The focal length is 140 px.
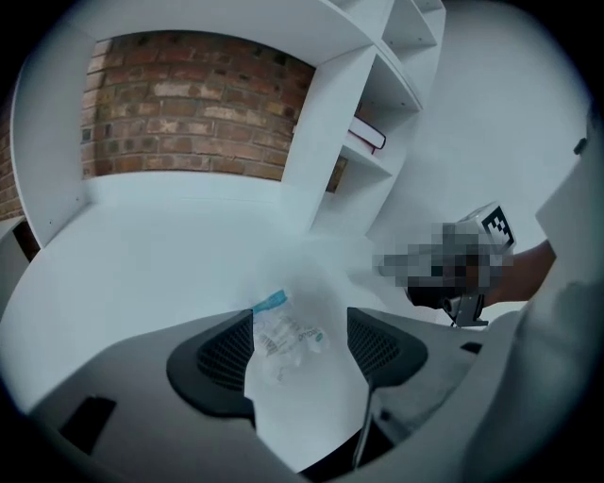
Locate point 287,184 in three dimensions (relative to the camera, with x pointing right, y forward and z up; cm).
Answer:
(-5.0, 45.3, 18.8)

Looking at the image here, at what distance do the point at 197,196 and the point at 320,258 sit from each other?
1.371ft

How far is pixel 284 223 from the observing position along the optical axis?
40.7cm

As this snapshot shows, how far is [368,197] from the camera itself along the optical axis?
495mm

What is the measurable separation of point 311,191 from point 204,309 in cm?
32.7

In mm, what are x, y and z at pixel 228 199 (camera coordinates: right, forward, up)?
(-243, 433, 138)

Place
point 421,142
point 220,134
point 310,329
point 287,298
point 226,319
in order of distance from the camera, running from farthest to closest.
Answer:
point 421,142
point 220,134
point 287,298
point 310,329
point 226,319

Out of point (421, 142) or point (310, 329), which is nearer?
point (310, 329)

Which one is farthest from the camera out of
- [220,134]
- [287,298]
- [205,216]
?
[220,134]

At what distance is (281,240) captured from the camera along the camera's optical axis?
1.099 ft

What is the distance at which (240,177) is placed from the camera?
0.425 meters

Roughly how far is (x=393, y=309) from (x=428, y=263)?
174 mm

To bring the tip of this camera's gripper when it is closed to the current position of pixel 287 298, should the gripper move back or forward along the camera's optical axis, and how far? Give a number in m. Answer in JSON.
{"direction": "forward", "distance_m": 0.096}

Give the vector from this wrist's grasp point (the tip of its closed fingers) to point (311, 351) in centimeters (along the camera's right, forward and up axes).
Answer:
(0.4, 4.4, -8.6)

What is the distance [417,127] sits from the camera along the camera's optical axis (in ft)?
1.036

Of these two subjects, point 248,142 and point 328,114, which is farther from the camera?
point 248,142

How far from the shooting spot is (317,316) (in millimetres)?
203

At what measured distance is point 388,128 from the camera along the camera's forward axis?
0.388 m

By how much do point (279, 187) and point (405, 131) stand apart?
0.481 meters

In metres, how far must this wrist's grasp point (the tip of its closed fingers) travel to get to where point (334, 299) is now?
0.147

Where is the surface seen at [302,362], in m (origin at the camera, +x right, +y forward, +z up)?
(0.000, 0.142, -0.147)

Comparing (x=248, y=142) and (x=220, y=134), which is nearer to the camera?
(x=220, y=134)

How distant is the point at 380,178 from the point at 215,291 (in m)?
0.563

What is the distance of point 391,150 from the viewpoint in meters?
0.400

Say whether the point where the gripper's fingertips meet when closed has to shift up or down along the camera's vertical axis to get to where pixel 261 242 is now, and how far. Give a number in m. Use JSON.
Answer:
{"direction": "up", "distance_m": 0.049}

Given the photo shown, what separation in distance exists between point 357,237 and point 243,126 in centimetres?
54.8

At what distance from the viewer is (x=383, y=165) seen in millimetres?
360
